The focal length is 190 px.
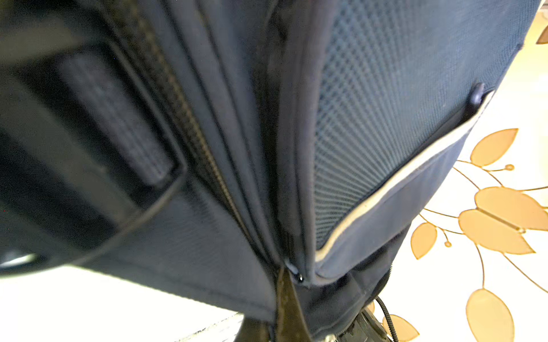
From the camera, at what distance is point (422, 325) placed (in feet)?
1.811

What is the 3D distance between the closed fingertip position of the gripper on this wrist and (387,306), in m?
0.733

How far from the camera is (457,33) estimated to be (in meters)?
0.072

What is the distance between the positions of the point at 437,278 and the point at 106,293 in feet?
2.428

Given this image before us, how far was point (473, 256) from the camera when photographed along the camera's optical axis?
0.497 metres

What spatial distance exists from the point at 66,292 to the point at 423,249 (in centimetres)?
74.9

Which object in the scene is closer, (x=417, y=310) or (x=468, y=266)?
(x=468, y=266)

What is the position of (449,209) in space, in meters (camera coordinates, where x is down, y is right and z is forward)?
(0.101, 0.497, 0.541)

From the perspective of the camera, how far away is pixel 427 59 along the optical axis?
0.067m

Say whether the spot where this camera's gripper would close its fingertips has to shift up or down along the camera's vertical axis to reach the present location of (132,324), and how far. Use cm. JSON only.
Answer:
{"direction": "down", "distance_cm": 7.0}

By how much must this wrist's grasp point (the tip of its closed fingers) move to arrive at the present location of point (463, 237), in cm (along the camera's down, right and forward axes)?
(11.8, 51.2, 42.1)

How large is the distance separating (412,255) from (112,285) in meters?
0.726

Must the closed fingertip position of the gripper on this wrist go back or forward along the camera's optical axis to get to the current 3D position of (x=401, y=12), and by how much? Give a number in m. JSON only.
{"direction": "back", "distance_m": 0.043}

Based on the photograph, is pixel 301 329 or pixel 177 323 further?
pixel 177 323

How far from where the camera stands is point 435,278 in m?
0.545

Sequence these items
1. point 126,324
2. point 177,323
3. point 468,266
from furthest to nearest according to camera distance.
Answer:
point 468,266 > point 177,323 > point 126,324

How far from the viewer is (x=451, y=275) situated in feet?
1.711

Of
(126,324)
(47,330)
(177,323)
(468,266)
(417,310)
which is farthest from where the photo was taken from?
(417,310)

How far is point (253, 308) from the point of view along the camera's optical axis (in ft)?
0.218

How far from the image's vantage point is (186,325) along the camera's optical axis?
0.204 metres

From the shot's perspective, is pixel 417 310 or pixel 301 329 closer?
pixel 301 329

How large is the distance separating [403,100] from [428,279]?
0.707 meters

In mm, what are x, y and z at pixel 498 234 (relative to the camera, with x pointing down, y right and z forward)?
(148, 557, 472)

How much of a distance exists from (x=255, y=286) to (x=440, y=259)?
70.0 centimetres

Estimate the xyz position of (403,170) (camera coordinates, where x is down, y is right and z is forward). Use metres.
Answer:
(-0.001, 0.068, 0.100)

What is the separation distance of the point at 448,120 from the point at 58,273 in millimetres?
242

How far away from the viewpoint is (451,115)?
11.1 centimetres
